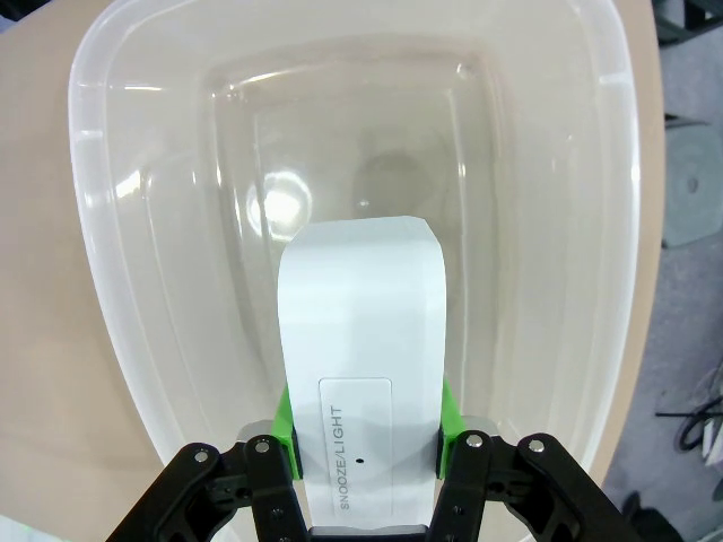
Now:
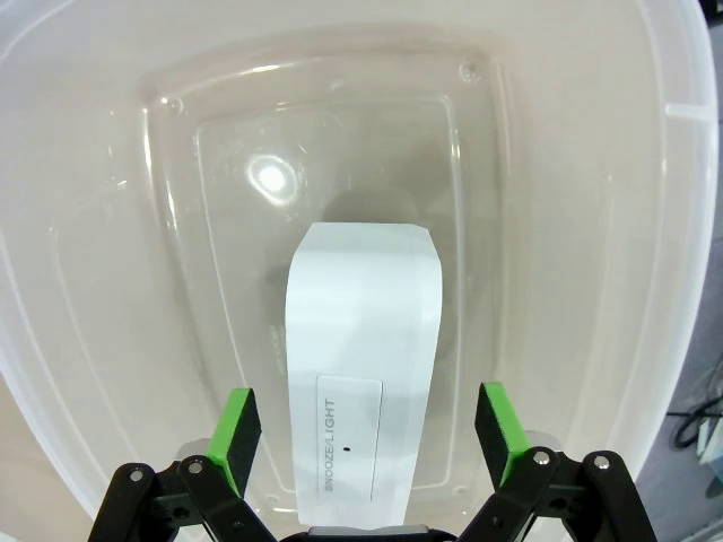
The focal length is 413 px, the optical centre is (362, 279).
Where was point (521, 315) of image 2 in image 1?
[515, 266]
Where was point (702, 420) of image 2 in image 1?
[706, 421]
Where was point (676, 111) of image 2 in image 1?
[606, 80]
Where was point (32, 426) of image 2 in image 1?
[111, 337]
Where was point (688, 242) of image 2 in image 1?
[626, 170]
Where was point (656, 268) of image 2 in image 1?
[607, 195]
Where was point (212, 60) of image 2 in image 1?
[266, 61]
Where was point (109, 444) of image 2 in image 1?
[171, 367]
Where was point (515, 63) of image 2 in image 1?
[500, 63]
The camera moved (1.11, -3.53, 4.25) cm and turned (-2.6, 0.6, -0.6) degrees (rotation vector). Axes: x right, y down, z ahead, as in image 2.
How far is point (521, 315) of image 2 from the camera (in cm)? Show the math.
Match in image 1: (515, 266)
Lens distortion: too large to triangulate
Depth by eye ~ 19.2 cm
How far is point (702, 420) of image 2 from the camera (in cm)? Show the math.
Match in image 1: (706, 421)
Lens distortion: too large to triangulate
Depth by eye ~ 141.5 cm
